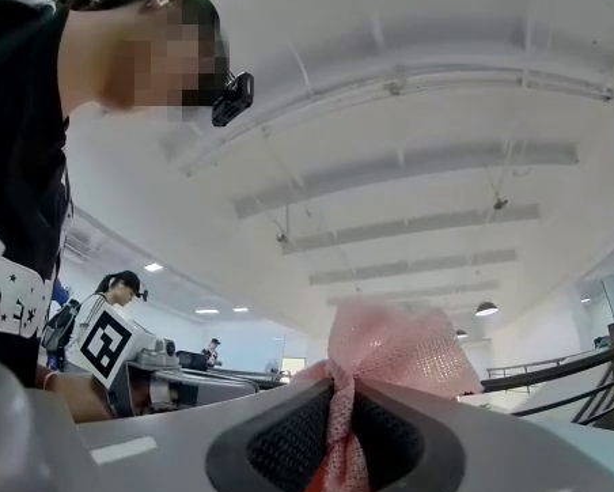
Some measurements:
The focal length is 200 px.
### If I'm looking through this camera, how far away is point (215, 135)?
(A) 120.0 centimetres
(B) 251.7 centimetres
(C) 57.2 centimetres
(B)

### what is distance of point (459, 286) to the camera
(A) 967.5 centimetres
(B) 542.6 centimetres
(B)

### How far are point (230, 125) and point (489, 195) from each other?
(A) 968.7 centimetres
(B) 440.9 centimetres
(B)

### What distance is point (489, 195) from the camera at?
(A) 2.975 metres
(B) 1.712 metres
(A)

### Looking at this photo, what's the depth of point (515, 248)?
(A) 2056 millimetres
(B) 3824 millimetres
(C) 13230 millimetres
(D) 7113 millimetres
(B)

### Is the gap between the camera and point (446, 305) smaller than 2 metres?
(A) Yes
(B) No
(B)

